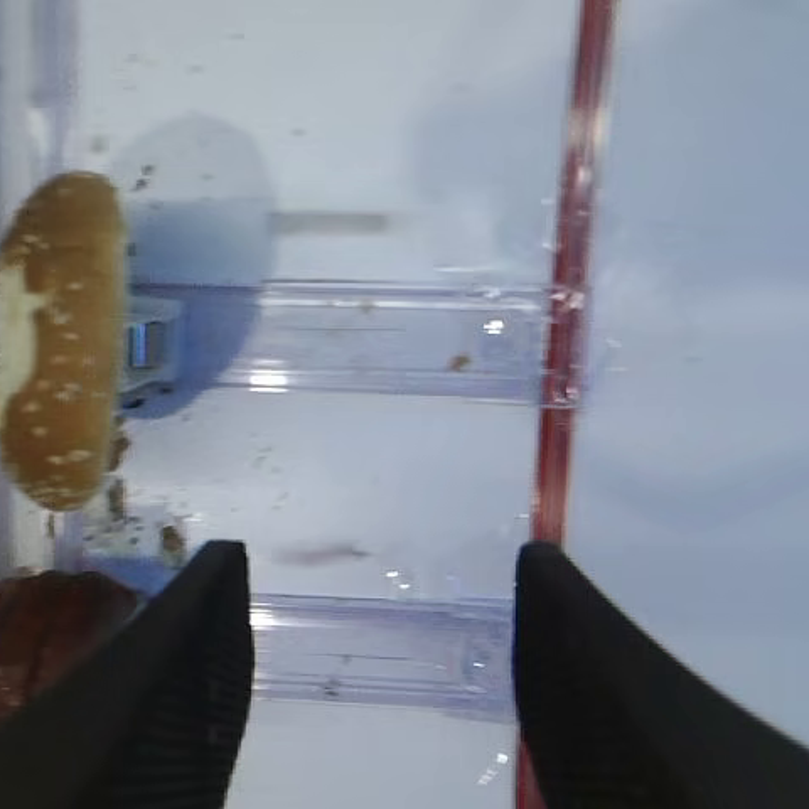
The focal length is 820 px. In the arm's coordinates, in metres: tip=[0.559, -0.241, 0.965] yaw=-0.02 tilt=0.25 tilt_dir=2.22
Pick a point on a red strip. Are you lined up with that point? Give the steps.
Red strip: at (587, 108)
Going straight down, the gripper lands at: (452, 399)
Offset right in the image ≈ 0.037 m
Offset up in the image ≈ 0.090 m
Image right, in the arm's axes = (cos(yaw), sin(yaw)) = (cos(-0.02), sin(-0.02)) = (1.000, -0.020)
Image up, in the arm's axes = (-sin(yaw), cos(yaw)) = (0.020, 1.000)
Move = offset right × image right + offset up × image up = 0.037 × (1.000, -0.020) + 0.090 × (0.020, 1.000) = (0.039, 0.089) m
Target = tip + move = (0.559, -0.241) + (0.039, 0.089) = (0.598, -0.152) m
Distance to move = √(0.039² + 0.089²) = 0.097 m
Lined up (within 0.02 m)? 0.097 ≥ 0.02, so no
